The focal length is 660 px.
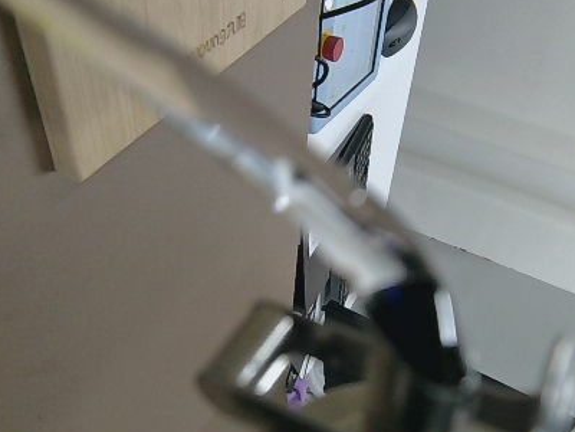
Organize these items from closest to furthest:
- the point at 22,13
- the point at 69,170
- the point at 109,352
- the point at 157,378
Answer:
the point at 22,13 < the point at 69,170 < the point at 109,352 < the point at 157,378

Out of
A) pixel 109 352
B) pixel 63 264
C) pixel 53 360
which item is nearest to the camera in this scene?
pixel 63 264

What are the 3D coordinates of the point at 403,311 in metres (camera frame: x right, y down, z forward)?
(0.038, 0.032, 0.217)

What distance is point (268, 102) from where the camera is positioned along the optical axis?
0.531 meters

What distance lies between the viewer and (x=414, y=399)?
0.657ft

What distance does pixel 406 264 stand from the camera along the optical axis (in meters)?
0.238

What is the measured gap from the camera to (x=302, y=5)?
48.6 centimetres

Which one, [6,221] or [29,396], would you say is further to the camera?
[29,396]

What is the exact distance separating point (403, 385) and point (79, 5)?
20.1 cm

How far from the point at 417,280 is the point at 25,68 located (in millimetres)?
195

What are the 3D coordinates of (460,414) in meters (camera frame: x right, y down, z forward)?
(0.053, 0.060, 0.199)

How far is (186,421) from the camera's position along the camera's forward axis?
620 mm

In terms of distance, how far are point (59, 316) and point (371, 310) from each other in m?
0.229

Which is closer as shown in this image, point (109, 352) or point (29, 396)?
point (29, 396)

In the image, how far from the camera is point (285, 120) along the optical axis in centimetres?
56.9

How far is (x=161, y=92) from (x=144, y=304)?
176mm

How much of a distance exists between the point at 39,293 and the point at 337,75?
577mm

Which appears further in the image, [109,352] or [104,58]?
[109,352]

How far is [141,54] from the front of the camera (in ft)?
1.063

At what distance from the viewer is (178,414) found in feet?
1.967

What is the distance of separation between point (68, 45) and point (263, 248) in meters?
0.368

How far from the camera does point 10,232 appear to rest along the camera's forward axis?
1.070 feet

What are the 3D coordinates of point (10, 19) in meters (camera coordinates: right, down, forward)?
(-0.114, -0.081, 0.282)
